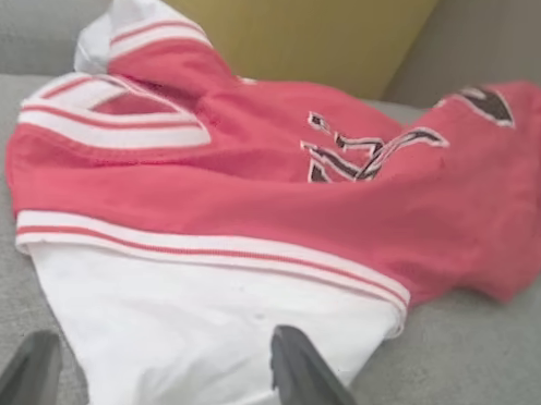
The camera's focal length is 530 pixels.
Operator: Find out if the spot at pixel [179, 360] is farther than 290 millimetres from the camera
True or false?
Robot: False.
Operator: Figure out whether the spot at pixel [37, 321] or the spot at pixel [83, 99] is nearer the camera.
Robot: The spot at pixel [37, 321].
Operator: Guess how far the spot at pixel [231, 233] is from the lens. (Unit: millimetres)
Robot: About 218 millimetres.
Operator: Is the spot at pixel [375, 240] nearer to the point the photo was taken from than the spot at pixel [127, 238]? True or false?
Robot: False.
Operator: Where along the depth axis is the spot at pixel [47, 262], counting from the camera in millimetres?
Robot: About 178 millimetres.
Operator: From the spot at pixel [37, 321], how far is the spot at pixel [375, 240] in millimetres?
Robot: About 147 millimetres.
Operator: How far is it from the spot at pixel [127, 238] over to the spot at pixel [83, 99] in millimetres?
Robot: About 89 millimetres.
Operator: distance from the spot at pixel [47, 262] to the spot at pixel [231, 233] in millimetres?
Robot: About 75 millimetres.
